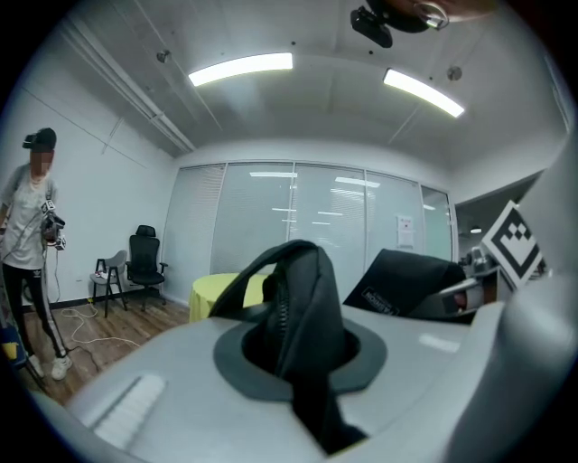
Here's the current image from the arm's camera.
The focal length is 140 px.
Operator: Compute the depth of the spot at pixel <265, 222> in camera coordinates. Give it in feet. Just the number.
Robot: 6.2
Operator: Compute the depth of the spot at pixel <175, 240> in camera coordinates. Give it in feet. Just the number.
Robot: 6.3
Operator: Compute the depth of the spot at pixel <293, 107> in camera coordinates. Give it in feet. Just the number.
Robot: 6.8
Operator: Compute the depth of the spot at pixel <258, 284> in camera coordinates. Give it in feet. Just the number.
Robot: 4.2
